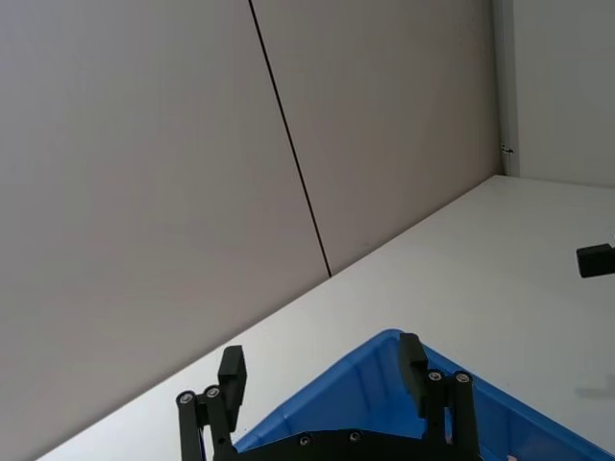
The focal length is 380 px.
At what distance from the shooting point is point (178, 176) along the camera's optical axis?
0.43 meters

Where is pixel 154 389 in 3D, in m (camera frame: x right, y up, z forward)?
(-0.185, -0.197, 0.450)

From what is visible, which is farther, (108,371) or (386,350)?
(108,371)

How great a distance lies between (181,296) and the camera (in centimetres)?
46.5

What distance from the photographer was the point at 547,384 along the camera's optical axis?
32.9 centimetres

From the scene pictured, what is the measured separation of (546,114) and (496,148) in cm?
12.3

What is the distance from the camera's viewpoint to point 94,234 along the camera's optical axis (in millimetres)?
400

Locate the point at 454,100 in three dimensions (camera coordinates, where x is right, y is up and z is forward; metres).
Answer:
(0.247, 0.212, 0.642)

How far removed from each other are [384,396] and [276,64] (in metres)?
0.39

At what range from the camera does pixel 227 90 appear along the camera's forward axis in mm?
445

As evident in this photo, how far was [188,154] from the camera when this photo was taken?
43.6 centimetres

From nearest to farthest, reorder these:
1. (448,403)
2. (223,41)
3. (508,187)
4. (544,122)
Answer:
(448,403) → (223,41) → (544,122) → (508,187)

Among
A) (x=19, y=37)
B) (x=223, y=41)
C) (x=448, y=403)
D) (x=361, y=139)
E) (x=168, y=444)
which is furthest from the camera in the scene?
(x=361, y=139)

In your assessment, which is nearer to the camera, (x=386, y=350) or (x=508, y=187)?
(x=386, y=350)

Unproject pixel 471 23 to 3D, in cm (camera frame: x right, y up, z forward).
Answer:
(26.8, 33.3, 62.0)

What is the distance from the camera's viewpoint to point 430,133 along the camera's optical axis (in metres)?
0.63

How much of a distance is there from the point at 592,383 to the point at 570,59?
1.553ft

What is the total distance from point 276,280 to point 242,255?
67 mm

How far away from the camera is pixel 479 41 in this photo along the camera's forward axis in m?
0.64

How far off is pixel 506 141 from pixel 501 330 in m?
0.43

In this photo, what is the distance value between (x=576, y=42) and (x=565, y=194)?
0.23 meters

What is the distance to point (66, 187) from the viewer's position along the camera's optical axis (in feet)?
1.24

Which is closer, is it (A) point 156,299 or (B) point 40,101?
(B) point 40,101
